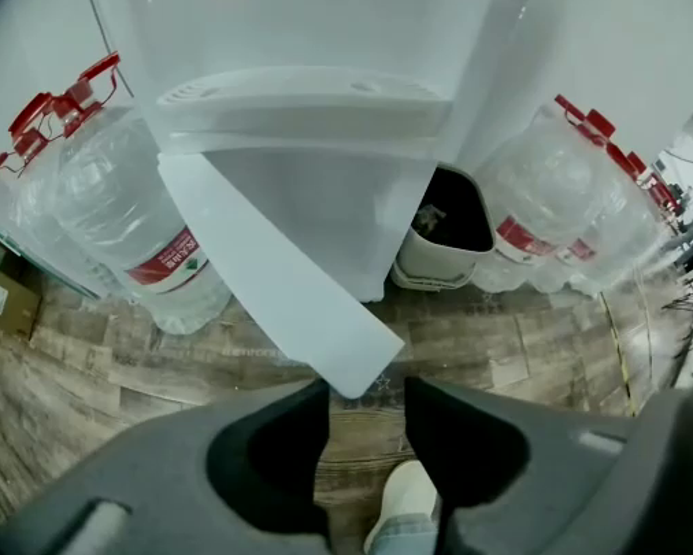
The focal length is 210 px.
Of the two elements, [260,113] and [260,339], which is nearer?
[260,113]

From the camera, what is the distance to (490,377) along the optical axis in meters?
0.426

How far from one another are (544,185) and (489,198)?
148mm

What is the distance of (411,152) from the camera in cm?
15.9

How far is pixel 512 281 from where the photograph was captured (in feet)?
1.551

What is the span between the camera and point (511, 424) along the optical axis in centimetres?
4.0

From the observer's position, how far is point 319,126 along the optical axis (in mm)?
134

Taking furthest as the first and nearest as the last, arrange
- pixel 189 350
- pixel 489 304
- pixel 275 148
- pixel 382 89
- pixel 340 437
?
pixel 489 304 > pixel 189 350 > pixel 340 437 > pixel 275 148 > pixel 382 89

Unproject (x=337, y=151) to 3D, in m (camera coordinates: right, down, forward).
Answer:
(-0.009, -0.110, 0.165)

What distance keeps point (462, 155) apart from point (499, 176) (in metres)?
0.119

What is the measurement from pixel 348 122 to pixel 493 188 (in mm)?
412

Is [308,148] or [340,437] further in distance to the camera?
[340,437]

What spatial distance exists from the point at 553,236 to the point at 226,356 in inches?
30.39

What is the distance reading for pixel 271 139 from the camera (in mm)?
150

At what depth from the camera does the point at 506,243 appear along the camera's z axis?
1.283ft

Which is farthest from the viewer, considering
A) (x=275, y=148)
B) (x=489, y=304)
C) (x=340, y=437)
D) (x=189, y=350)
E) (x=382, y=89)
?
(x=489, y=304)

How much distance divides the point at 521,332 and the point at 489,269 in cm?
23.3

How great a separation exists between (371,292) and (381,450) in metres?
0.351

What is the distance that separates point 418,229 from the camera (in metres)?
0.420

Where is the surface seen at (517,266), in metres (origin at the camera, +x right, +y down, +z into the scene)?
(0.426, -0.030, 0.419)

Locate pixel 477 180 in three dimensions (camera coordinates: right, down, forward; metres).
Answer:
(0.324, -0.250, 0.434)

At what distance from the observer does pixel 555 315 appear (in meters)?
0.501

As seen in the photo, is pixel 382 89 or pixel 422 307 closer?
pixel 382 89
